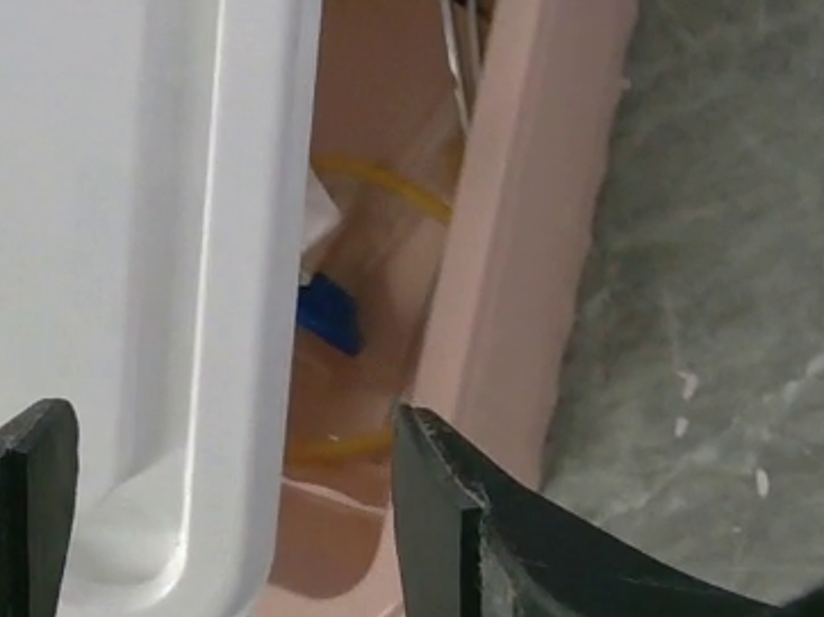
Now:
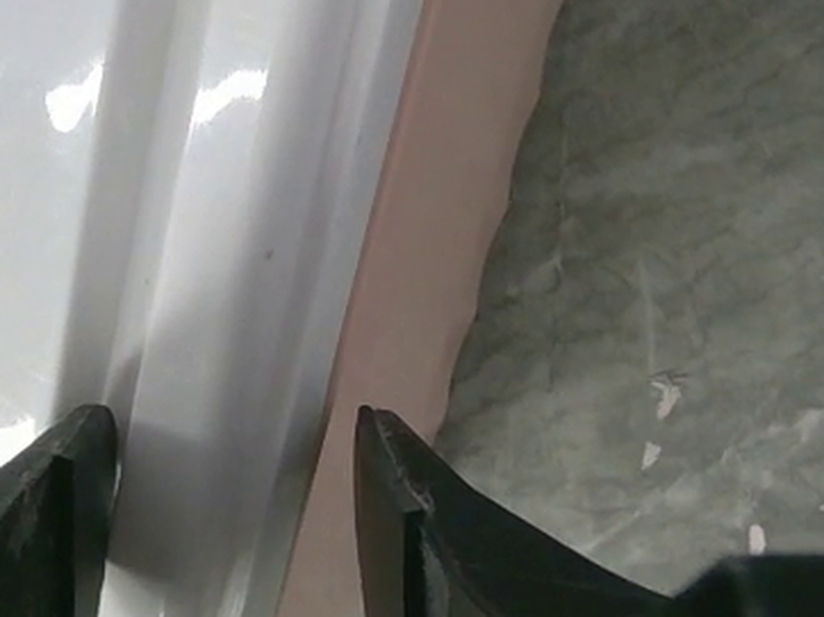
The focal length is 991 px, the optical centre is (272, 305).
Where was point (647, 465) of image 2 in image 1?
[679, 435]
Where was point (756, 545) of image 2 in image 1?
[764, 488]
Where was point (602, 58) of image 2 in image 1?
[629, 155]
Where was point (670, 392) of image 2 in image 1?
[691, 379]
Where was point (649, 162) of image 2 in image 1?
[666, 221]
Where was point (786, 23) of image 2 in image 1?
[749, 125]
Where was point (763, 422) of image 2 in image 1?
[758, 393]
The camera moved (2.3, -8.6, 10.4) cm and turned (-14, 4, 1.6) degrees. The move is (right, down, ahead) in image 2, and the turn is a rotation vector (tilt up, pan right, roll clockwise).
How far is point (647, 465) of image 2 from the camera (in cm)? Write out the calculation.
Match in image 1: (679, 435)
Lens distortion: small
Corrected for the turn = (679, 435) rotated by (14, -4, -1.6) degrees = (600, 181)
Disparity in y = 181 - 465 = -284 px
Pixels from centre = 181 - 305 = -124 px
Depth = (focal length · move down - pixels from centre · move ahead) / disparity = (991 · (-8.6) - (-124) · 10.4) / (-284) = (-8522.6 - (-1289.6)) / (-284) = -7233 / (-284) = 25.5 cm
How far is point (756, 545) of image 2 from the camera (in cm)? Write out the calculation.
Match in image 1: (764, 488)
Lens distortion: small
Corrected for the turn = (764, 488) rotated by (14, -4, -1.6) degrees = (676, 230)
Disparity in y = 230 - 545 = -315 px
Pixels from centre = 230 - 305 = -75 px
Depth = (focal length · move down - pixels from centre · move ahead) / disparity = (991 · (-8.6) - (-75) · 10.4) / (-315) = (-8522.6 - (-780)) / (-315) = -7742.6 / (-315) = 24.6 cm
